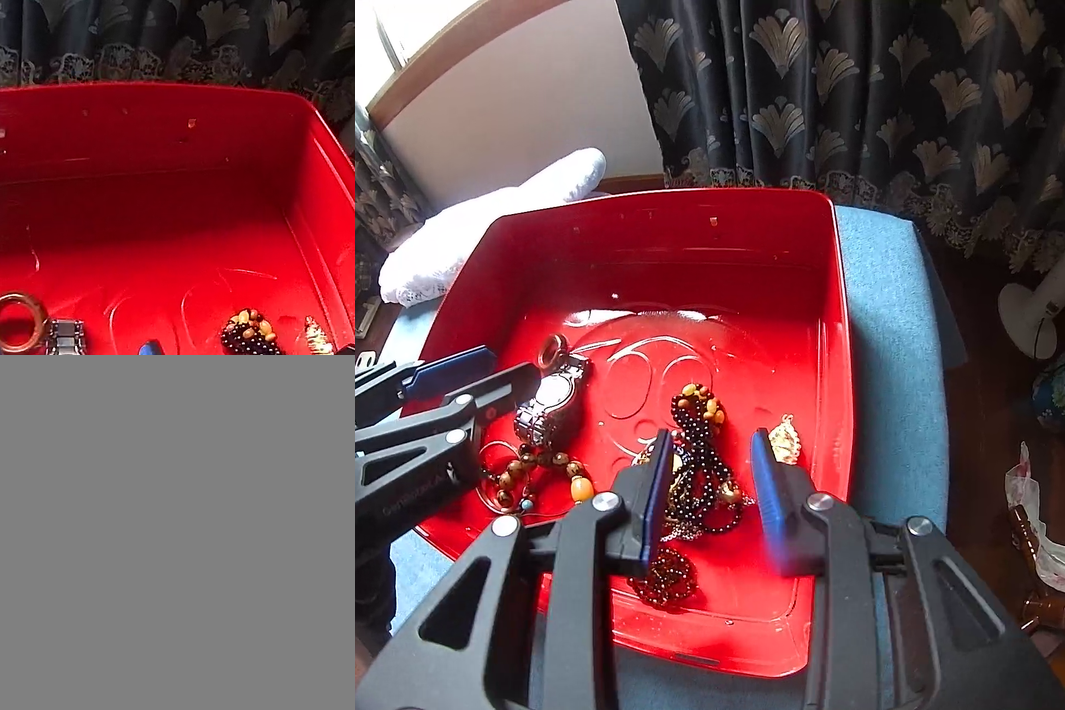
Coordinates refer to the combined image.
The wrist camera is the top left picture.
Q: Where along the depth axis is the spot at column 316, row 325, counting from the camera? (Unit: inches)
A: 8.7 in
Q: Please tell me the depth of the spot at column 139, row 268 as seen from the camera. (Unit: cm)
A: 20.4 cm
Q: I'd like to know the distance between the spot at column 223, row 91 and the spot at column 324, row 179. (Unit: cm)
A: 7.9 cm
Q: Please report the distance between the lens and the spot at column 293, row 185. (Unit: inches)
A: 10.2 in
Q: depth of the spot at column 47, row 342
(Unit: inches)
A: 6.2 in
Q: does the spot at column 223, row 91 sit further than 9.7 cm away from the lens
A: yep
